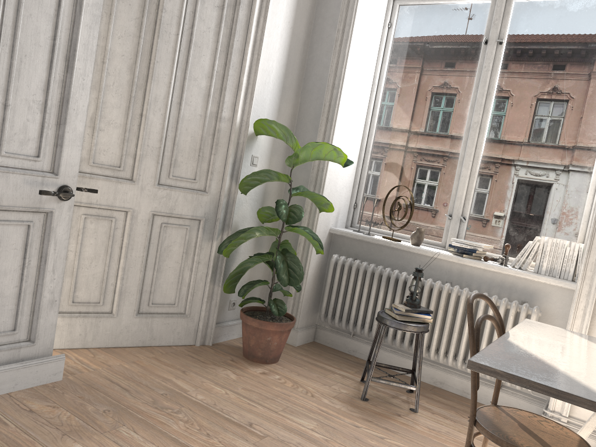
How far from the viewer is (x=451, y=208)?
3881 mm

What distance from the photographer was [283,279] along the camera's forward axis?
10.9 ft

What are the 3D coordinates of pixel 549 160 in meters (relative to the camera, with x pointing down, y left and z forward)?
(-0.46, -1.73, 3.54)

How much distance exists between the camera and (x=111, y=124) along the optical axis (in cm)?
309

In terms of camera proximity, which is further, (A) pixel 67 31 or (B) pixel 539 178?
(B) pixel 539 178

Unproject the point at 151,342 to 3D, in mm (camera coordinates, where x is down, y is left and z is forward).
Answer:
(763, 974, 3436)

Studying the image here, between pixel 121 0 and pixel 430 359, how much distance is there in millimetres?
3005

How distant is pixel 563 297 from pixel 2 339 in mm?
3200

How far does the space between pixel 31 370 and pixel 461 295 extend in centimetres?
257

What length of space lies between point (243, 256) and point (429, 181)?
154cm

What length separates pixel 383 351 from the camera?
12.8 feet

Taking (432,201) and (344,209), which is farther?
(344,209)

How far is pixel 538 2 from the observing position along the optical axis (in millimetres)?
3607

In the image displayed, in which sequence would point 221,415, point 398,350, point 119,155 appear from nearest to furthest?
1. point 221,415
2. point 119,155
3. point 398,350

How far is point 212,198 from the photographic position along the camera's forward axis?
350 centimetres

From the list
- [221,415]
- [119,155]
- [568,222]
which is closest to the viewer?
[221,415]

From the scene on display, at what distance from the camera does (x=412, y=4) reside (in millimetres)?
4106

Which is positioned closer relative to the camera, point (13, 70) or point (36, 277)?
point (13, 70)

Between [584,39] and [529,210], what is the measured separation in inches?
46.7

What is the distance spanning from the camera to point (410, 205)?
4077 mm

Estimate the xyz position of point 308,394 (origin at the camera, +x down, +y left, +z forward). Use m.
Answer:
(1.01, -0.06, 3.12)

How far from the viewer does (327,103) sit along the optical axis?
3887 millimetres

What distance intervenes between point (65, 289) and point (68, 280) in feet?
0.18
